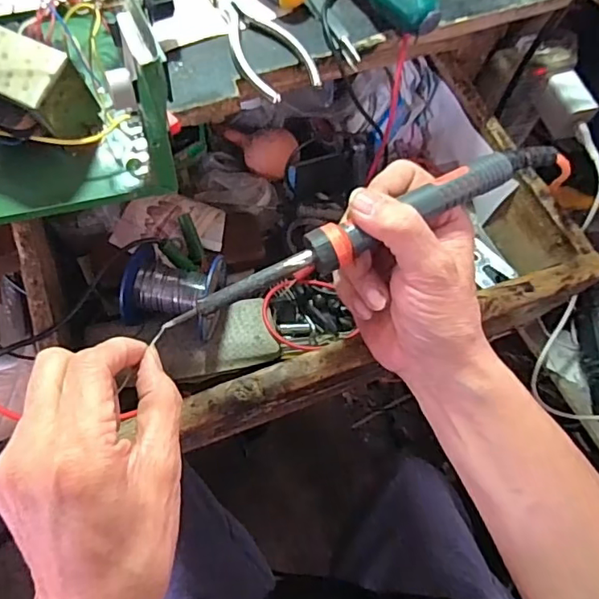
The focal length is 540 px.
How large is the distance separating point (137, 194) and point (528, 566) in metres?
0.311

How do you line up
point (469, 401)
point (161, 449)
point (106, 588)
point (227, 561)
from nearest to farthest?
point (106, 588), point (161, 449), point (469, 401), point (227, 561)

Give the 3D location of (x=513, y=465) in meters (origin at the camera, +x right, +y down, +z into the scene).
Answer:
(0.115, 0.090, 0.344)

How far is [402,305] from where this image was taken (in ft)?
1.049

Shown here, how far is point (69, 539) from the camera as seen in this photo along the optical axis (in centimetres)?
22.1

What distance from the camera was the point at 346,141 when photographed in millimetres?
540

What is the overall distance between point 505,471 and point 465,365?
6.6 cm

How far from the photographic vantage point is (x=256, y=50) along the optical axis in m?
0.361

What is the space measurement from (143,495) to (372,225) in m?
0.176

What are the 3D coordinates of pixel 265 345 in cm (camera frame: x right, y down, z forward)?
(-3.0, 3.3, 43.3)

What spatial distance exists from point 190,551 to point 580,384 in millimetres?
474

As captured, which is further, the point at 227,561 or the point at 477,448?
the point at 227,561

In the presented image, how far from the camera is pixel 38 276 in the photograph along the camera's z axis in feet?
1.205

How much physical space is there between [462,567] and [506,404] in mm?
298

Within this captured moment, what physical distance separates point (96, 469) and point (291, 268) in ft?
0.483

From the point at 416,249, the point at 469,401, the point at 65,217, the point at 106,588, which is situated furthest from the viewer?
the point at 65,217

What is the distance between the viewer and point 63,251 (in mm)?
438

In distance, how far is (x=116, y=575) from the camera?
0.229 meters

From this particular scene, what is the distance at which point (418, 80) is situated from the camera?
0.480 metres

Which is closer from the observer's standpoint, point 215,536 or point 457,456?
point 457,456

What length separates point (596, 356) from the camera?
689 mm

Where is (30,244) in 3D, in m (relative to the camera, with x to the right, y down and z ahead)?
(-0.199, -0.041, 0.372)
